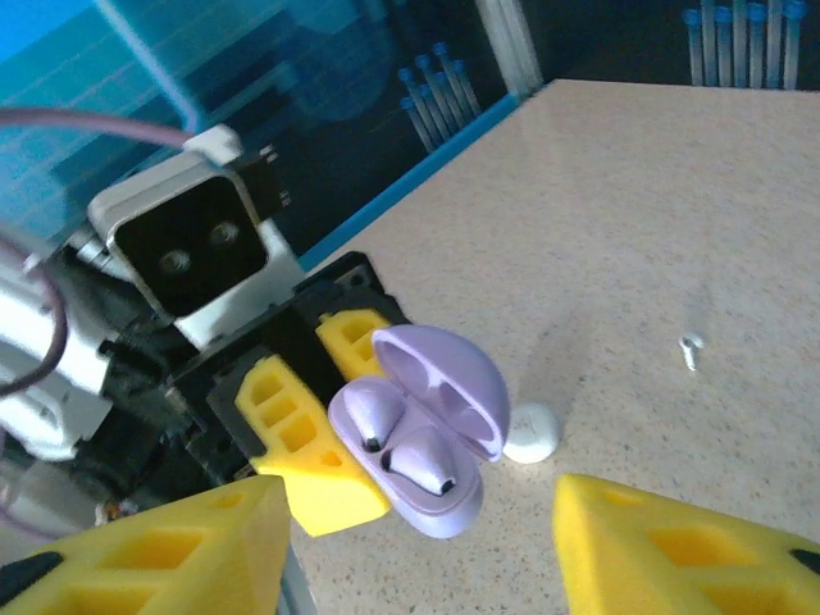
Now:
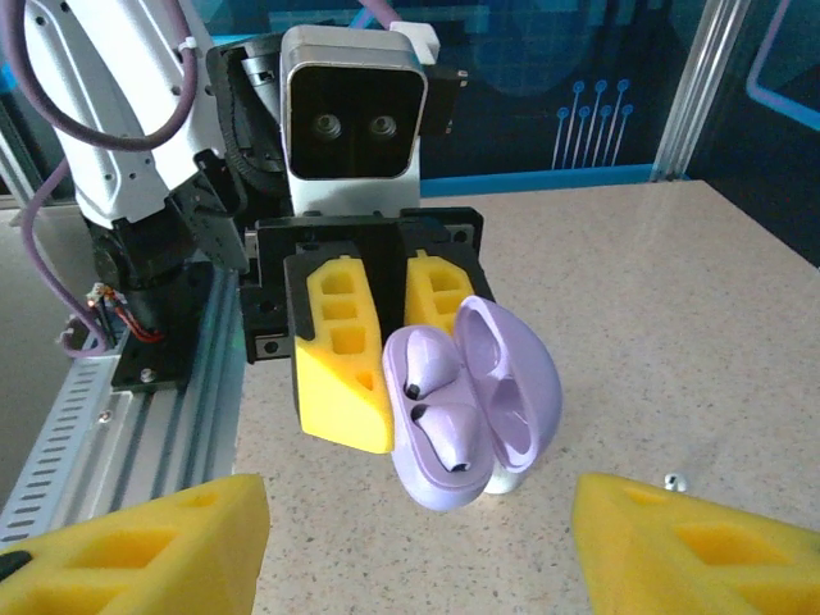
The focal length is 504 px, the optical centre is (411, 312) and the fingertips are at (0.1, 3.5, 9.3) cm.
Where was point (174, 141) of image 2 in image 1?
[71, 350]
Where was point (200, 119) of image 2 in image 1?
[82, 319]
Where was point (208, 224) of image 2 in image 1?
[146, 402]
